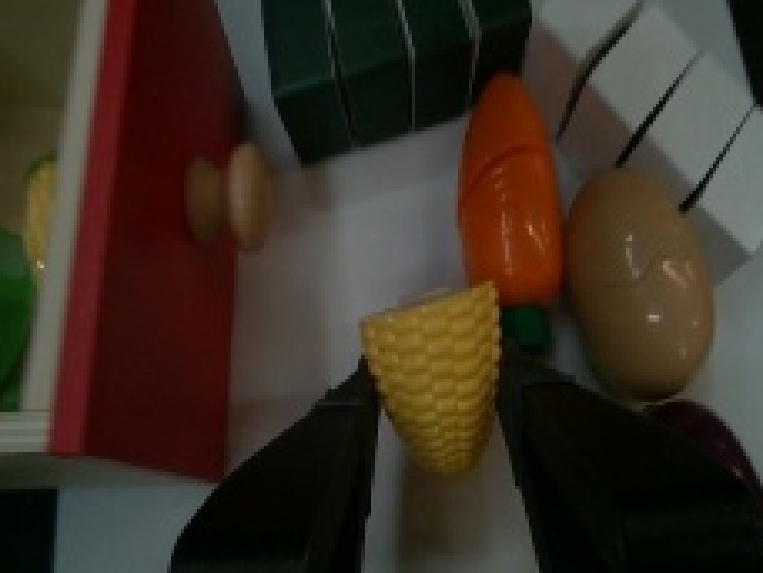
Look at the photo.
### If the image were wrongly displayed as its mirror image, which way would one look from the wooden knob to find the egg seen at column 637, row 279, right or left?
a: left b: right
a

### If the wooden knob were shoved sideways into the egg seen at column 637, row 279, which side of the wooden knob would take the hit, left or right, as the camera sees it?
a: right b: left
a

